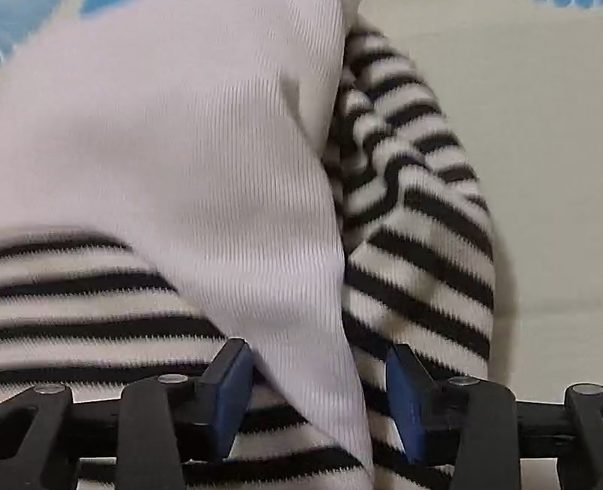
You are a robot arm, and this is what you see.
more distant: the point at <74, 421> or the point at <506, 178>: the point at <506, 178>
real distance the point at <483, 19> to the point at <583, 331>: 0.192m
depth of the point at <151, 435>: 0.077m
